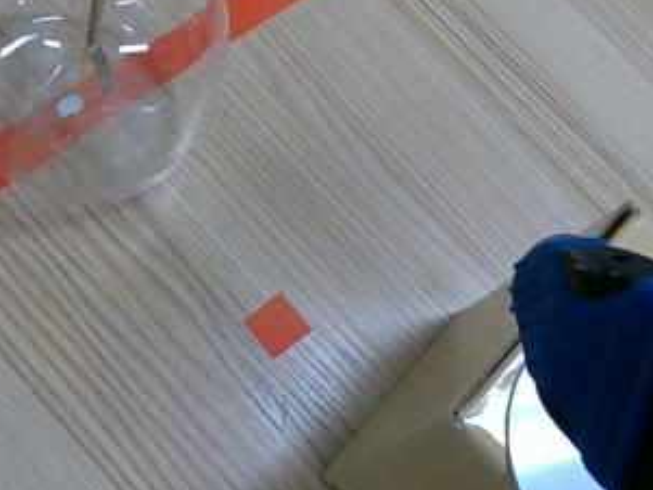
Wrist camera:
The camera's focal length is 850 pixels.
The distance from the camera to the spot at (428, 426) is 22.8 centimetres.
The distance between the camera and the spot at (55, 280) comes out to 30.1 centimetres.
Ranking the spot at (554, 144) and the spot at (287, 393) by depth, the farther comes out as the spot at (554, 144).
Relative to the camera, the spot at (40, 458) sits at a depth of 27.6 centimetres.
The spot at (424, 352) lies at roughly 33.2 centimetres from the camera.
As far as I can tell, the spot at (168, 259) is 31.7 centimetres from the camera.
